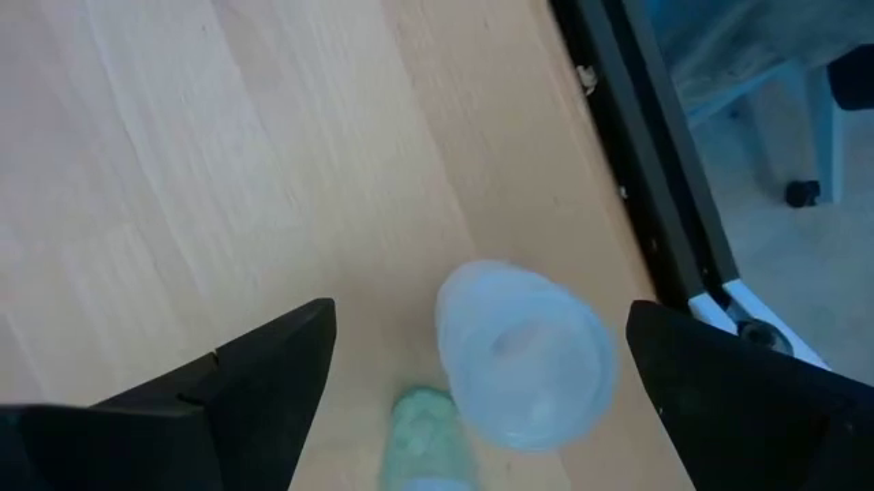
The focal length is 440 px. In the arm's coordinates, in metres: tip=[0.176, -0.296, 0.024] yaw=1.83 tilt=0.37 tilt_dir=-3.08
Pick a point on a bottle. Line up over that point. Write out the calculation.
Bottle: at (523, 338)
Going straight down, the gripper lands at: (482, 326)
Error right in the picture ~ 0.003 m
Error up in the picture ~ 0.001 m
Picture right, in the arm's axes = (cos(yaw), sin(yaw)) = (cos(1.83), sin(1.83)) = (-0.256, 0.967)
Picture up, in the arm's axes = (-sin(yaw), cos(yaw)) = (-0.967, -0.256)
Move = error right * picture right + error up * picture up = 0.003 * (-0.256, 0.967) + 0.001 * (-0.967, -0.256) = (-0.002, 0.003) m
Target = tip + move = (0.176, -0.296) + (-0.002, 0.003) = (0.174, -0.293) m
Distance to move = sqrt((-0.002)**2 + 0.003**2) = 0.004 m
Lined up to begin with (within 0.02 m)? 0.004 < 0.02, so yes
